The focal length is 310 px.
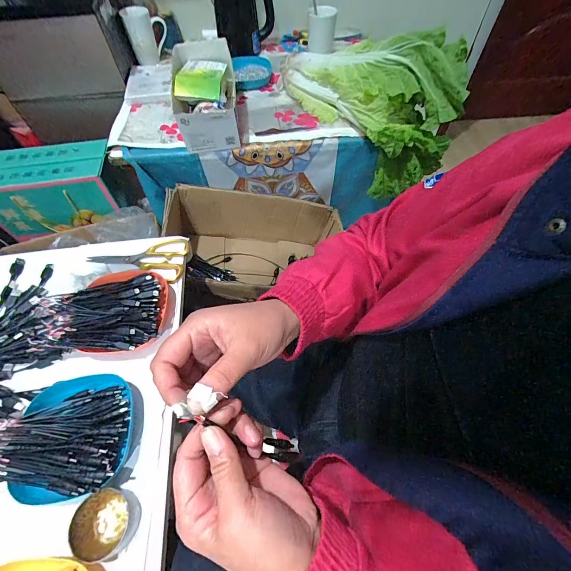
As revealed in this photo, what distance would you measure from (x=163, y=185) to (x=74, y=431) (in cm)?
57.8

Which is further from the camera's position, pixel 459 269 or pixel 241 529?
pixel 459 269

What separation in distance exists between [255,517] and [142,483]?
0.838ft

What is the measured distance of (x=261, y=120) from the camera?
722mm

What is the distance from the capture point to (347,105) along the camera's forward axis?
2.292 feet

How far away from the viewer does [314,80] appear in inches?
28.11

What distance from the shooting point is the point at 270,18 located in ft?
2.89

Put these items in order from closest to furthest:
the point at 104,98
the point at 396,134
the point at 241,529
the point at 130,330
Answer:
1. the point at 241,529
2. the point at 130,330
3. the point at 396,134
4. the point at 104,98

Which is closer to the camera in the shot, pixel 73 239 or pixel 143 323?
pixel 143 323

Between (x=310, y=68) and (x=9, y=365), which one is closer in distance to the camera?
(x=9, y=365)

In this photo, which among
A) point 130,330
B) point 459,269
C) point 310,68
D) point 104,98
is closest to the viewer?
point 459,269

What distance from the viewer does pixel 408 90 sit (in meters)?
0.61

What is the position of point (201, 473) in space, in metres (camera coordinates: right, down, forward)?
(-0.058, 0.131, 0.212)

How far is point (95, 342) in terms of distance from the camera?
0.42 meters

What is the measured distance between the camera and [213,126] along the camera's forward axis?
2.060 feet

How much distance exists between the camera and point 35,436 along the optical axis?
360 millimetres

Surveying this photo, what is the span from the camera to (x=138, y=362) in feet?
1.48

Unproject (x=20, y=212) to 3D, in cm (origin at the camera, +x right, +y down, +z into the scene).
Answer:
(-68.3, -18.7, 78.9)

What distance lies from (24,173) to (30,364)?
0.56 m

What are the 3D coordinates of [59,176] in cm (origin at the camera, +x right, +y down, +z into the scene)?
(-55.4, -26.7, 74.8)

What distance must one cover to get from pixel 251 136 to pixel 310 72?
0.21m

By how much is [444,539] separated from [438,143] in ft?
2.30

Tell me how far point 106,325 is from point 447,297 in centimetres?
42.3
